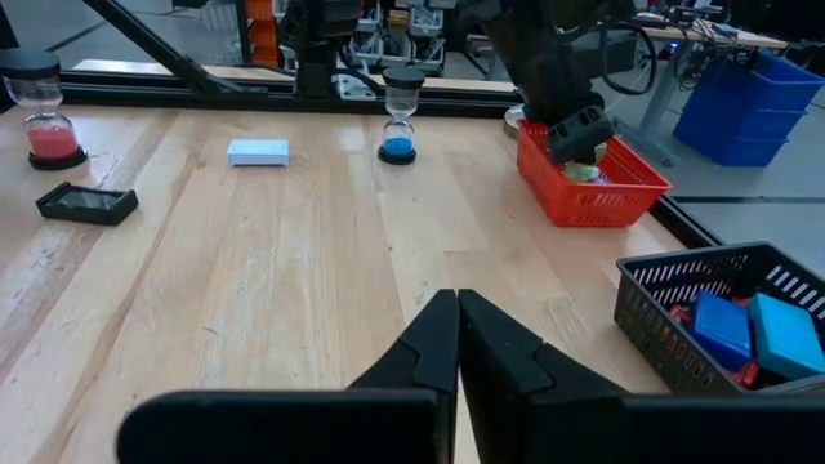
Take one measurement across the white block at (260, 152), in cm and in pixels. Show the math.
True size ≈ 6.2 cm
Opposite edges: (227, 152), (288, 152)
Apparent size = 288 − 227 = 61 px
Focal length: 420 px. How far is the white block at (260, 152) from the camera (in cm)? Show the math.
Depth = focal length × true size ÷ apparent size = 420 × 6.2 ÷ 61 = 42.7 cm
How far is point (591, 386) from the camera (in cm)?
5.9
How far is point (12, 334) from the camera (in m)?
0.258
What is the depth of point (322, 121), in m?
0.562
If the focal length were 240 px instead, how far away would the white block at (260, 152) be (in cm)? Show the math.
Depth = focal length × true size ÷ apparent size = 240 × 6.2 ÷ 61 = 24.4 cm
